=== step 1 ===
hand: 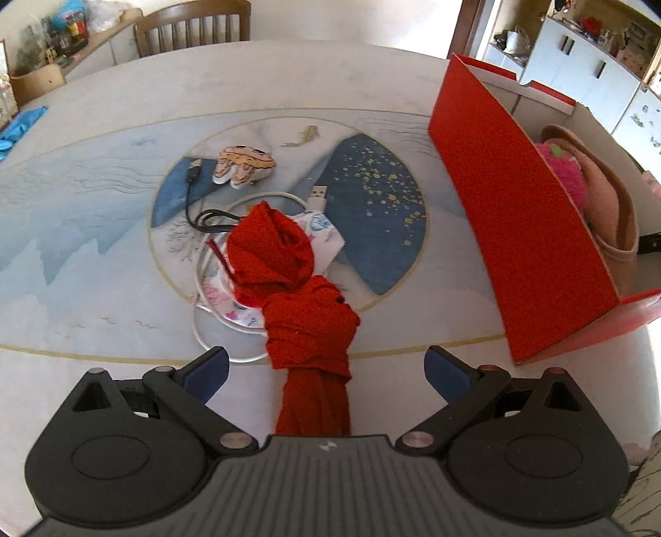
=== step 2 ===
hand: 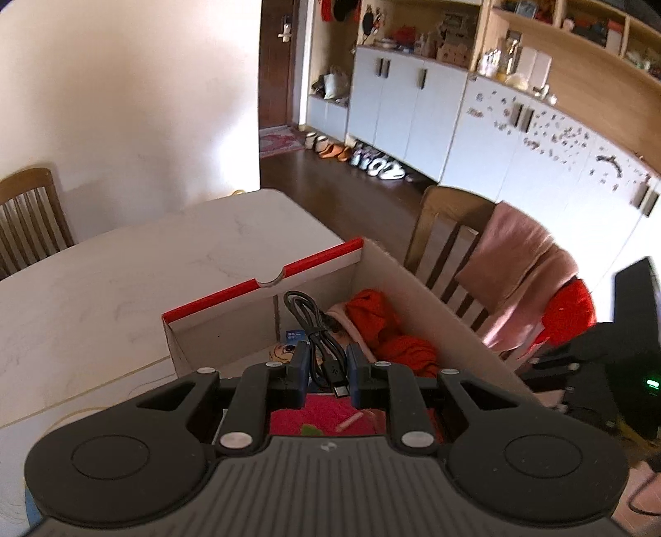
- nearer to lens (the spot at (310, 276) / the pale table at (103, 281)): The spot at (310, 276).
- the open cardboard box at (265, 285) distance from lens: 0.267 m.
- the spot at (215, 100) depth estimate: 1.004 m.
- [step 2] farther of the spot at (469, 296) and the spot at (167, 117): The spot at (167, 117).
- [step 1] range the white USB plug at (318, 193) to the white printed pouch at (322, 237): 0.046 m.
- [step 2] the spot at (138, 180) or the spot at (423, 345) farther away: The spot at (138, 180).
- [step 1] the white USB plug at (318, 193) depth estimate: 0.244 m.
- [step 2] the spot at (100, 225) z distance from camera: 0.987 m.
